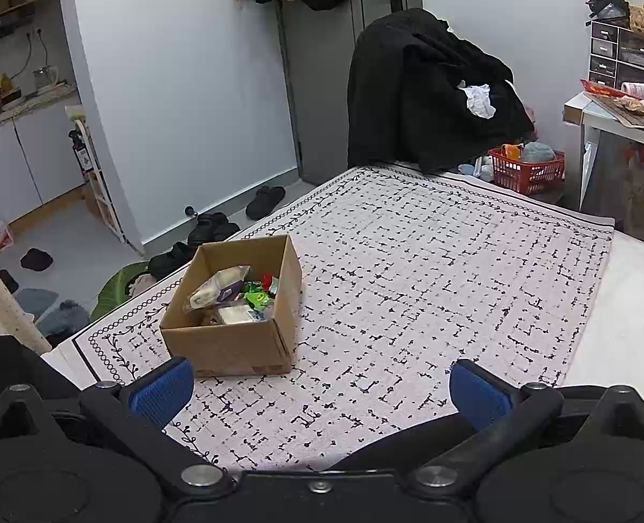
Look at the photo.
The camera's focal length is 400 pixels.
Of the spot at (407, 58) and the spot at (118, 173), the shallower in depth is the spot at (407, 58).
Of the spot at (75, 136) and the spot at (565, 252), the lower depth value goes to the spot at (565, 252).
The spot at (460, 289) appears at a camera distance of 57.6 centimetres.
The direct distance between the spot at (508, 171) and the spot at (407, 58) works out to 34.3 centimetres.
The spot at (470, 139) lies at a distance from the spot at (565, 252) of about 42.8 centimetres.
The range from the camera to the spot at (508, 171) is 82.7 centimetres.
